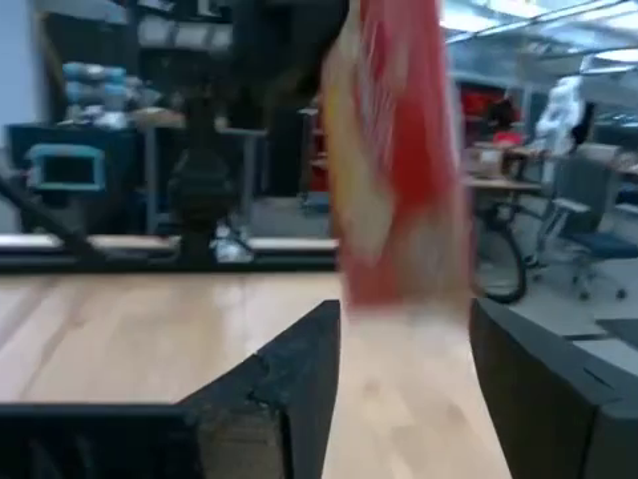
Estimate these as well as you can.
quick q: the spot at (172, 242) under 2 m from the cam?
yes
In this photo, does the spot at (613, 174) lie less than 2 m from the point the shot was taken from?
no
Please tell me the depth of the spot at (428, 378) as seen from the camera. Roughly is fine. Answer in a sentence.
Its depth is about 0.4 m.
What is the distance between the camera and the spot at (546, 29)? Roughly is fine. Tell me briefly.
4.6 m or so.
